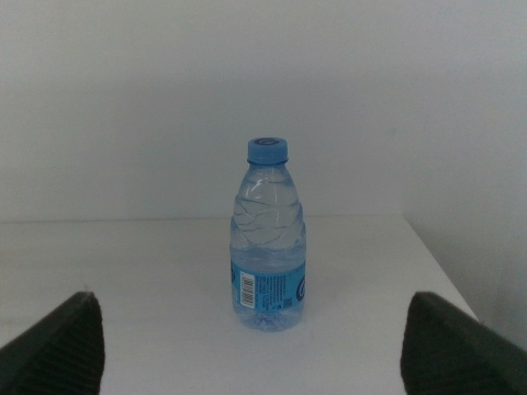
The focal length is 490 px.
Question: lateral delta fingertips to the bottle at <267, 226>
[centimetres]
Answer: right 2.5

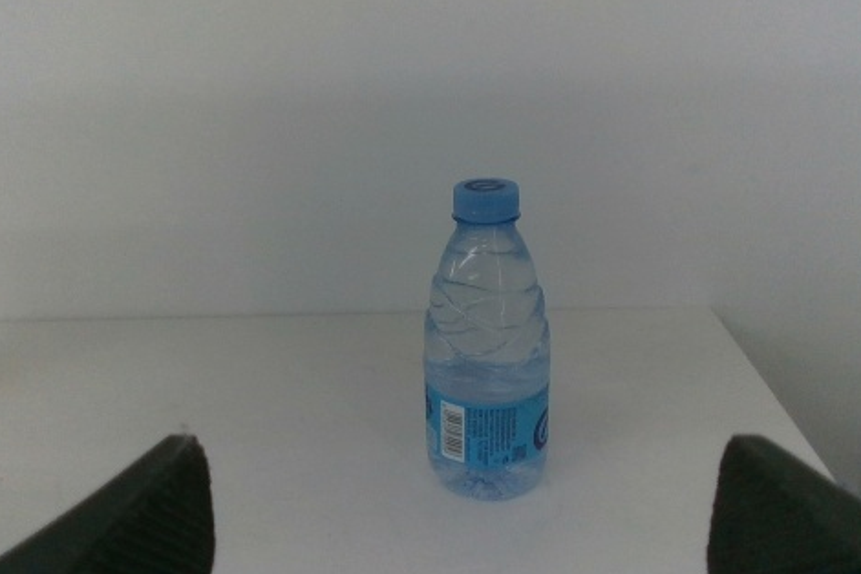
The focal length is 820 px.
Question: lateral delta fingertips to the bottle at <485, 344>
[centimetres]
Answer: right 2.6

